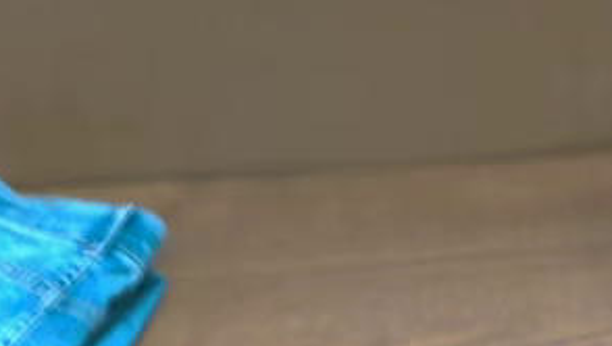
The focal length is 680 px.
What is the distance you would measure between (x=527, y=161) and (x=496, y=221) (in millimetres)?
126

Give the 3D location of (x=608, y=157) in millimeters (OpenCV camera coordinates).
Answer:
(308, -17, 700)

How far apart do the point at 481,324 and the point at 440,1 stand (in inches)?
11.24

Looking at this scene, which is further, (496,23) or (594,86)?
(594,86)

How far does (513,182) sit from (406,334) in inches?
9.76

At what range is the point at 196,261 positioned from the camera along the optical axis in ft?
1.817

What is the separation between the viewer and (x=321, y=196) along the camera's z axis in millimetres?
643

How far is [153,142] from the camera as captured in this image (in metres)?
0.657

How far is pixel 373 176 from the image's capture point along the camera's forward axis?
675 mm

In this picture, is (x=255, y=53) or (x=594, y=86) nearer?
(x=255, y=53)

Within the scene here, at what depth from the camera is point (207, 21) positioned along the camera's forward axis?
1.947 feet

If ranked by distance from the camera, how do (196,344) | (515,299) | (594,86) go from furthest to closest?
(594,86) > (515,299) > (196,344)

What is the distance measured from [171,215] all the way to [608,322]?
366 mm

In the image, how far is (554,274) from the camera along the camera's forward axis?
1.748ft

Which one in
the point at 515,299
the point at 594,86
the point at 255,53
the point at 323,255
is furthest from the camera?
the point at 594,86

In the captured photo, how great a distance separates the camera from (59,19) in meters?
0.580

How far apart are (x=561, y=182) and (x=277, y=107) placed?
0.281 metres

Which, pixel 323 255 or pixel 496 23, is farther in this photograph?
pixel 496 23

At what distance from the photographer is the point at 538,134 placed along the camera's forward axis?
2.280 feet

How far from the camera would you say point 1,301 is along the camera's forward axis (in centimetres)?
41.3

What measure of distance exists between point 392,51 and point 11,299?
387 mm

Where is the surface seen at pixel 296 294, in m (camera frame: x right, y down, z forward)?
(-0.008, 0.091, 0.514)

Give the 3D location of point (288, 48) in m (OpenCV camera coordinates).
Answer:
(-0.017, -0.114, 0.615)
